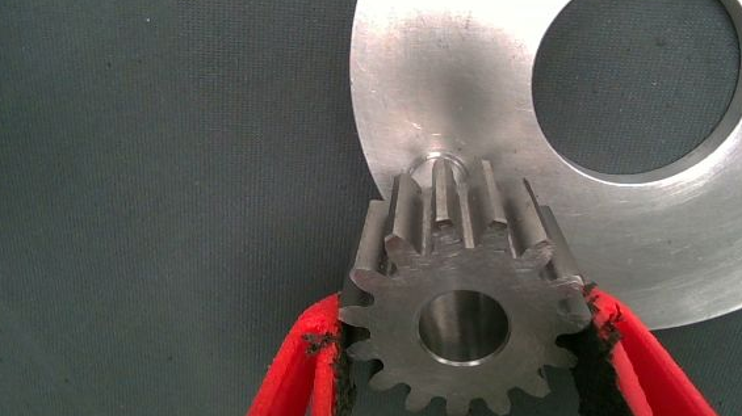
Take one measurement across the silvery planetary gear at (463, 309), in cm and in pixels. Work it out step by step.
Actual span ≈ 4.7 cm
Endpoints: (398, 176), (509, 404)
Span in pixels = √((509 - 398)² + (404 - 176)²) = 254 px
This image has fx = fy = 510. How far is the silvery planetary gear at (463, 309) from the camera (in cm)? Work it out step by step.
Depth = focal length · actual span / span in pixels = 510 · 4.7 / 254 = 9.4 cm
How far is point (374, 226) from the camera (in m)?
0.089
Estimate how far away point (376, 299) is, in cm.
8.0
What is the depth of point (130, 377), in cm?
16.6
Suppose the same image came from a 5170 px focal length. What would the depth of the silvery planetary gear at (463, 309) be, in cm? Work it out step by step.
Depth = focal length · actual span / span in pixels = 5170 · 4.7 / 254 = 95.7 cm
